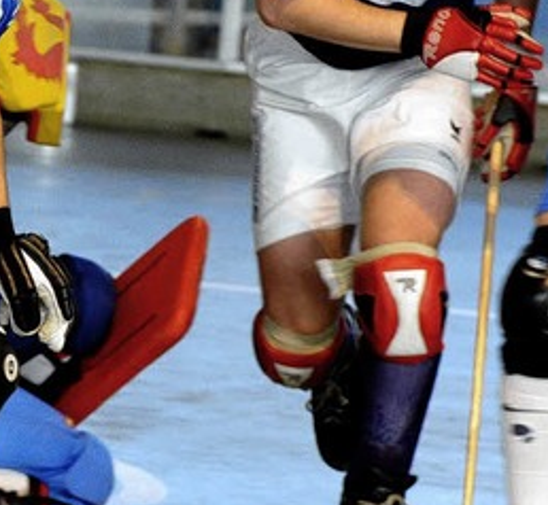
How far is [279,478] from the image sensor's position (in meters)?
11.6

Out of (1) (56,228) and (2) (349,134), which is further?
(1) (56,228)

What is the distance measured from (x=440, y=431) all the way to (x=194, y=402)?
67 centimetres

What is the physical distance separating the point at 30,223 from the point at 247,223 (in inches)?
58.9

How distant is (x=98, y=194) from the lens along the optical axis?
20.2m

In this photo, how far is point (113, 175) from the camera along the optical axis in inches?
852

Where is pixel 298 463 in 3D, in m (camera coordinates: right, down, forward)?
(0.05, 0.47, 11.93)

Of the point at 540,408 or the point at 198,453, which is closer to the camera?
the point at 540,408

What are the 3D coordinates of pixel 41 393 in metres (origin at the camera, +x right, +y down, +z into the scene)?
(-0.46, 0.28, 10.73)

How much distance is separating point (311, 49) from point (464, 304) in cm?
664

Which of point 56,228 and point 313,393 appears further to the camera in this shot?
point 56,228

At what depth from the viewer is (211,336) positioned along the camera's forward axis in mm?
14826

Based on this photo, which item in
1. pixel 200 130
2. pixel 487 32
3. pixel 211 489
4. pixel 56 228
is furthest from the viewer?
pixel 200 130

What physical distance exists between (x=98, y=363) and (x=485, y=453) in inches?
71.9

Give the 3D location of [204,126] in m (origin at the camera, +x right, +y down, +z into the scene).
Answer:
(-0.33, -0.61, 25.82)

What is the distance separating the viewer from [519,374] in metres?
9.41

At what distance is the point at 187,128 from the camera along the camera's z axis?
25.9 metres

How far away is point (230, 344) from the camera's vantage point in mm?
14632

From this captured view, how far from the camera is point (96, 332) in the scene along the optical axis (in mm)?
10760

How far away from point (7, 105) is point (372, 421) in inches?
53.9

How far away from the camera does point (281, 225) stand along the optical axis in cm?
1002

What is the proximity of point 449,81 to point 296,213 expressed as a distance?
422mm

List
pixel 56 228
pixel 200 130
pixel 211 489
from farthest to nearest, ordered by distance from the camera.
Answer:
1. pixel 200 130
2. pixel 56 228
3. pixel 211 489
